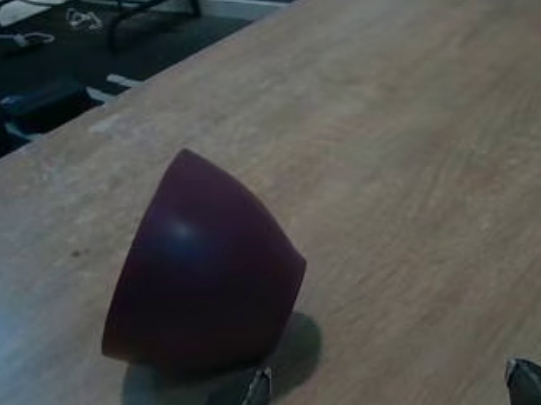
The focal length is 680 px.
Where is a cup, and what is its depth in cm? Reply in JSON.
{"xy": [202, 269], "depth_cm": 22.8}
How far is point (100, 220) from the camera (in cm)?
37.3
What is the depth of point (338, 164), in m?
0.380
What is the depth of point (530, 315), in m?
0.260
